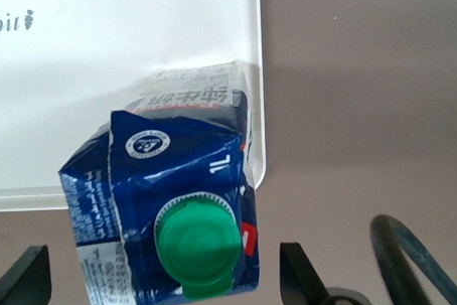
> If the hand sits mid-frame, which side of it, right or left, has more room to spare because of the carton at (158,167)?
right
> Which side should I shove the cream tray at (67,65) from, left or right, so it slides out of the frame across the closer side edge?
right
